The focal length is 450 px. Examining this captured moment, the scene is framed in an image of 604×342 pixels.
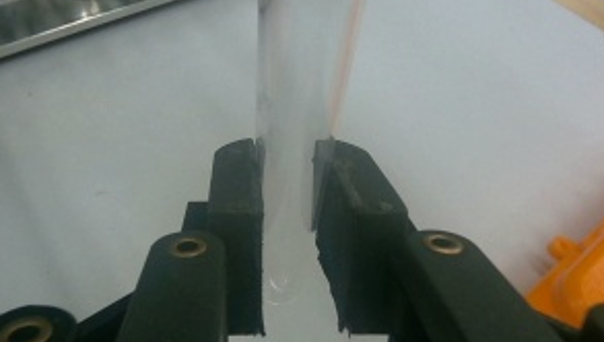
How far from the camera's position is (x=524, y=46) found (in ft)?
1.146

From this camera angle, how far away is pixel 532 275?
230 mm

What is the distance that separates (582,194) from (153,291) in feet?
0.903

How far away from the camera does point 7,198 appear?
0.194 metres

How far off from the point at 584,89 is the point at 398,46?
132 mm

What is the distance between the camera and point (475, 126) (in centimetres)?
28.7

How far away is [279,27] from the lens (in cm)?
6.7

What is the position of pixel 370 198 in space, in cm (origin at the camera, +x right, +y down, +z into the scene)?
(1.2, 0.5, 8.0)

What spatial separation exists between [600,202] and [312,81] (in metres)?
0.260

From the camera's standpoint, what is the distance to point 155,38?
276mm

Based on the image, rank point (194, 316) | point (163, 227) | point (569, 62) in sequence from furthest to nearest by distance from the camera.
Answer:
point (569, 62) → point (163, 227) → point (194, 316)

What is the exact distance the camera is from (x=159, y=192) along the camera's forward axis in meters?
0.213

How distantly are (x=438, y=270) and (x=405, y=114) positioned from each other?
0.222 meters

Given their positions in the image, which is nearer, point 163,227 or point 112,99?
point 163,227

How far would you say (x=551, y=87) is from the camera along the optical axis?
32.6 cm

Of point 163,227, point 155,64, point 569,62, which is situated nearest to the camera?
point 163,227

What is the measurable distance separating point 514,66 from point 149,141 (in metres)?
0.256

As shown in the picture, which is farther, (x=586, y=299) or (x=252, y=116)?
(x=252, y=116)

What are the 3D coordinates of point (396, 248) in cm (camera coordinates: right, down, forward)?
(1.6, 1.3, 7.8)

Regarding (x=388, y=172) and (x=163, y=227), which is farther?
(x=388, y=172)

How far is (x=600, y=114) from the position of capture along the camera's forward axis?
0.318 m

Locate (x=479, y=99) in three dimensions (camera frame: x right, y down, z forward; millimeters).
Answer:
(113, -46, 303)

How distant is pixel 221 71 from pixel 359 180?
205 millimetres
